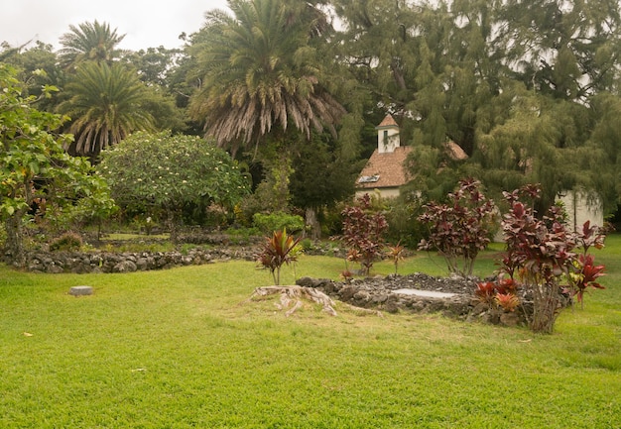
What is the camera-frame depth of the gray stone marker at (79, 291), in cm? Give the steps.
Opposite edges: (68, 291), (93, 290)
Physical size parallel to the image plane ≈ 38.0 cm
Apparent size = √((93 − 68)² + (291 − 290)²) = 25 px
Focal length ≈ 510 px
Distance = focal length × physical size ÷ apparent size = 510 × 38.0 ÷ 25 = 775.2 cm
